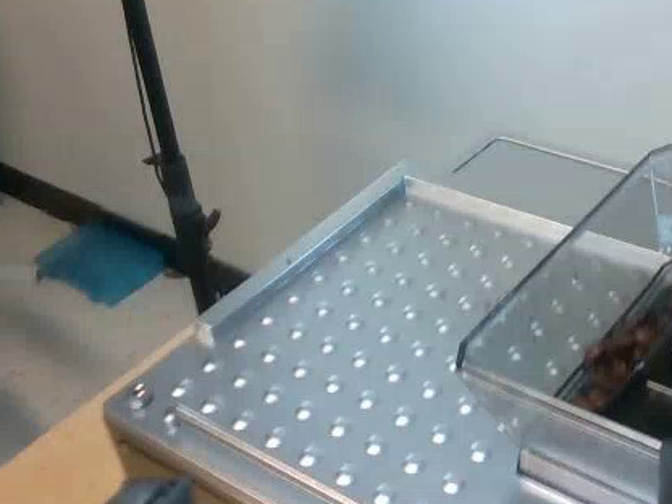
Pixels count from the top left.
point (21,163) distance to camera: 245 centimeters
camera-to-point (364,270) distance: 46 centimeters
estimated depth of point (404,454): 36 centimeters
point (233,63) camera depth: 170 centimeters
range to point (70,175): 233 centimeters
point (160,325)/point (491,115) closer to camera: Point (491,115)
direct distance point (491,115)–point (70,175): 126 centimeters
